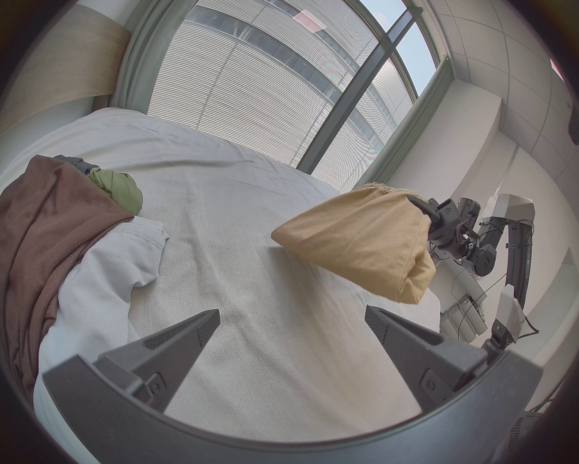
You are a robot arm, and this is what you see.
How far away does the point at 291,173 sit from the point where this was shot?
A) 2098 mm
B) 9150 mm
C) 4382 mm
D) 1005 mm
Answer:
D
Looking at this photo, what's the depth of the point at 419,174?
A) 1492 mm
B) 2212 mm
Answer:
A
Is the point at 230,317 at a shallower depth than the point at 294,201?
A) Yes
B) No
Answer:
A
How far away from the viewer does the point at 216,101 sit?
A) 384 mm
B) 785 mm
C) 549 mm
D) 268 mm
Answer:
B
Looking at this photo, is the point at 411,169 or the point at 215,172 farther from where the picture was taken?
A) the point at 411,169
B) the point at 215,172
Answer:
A
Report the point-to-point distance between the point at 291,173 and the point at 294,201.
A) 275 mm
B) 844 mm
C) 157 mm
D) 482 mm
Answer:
D
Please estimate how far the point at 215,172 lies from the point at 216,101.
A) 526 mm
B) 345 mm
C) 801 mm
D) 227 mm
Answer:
C
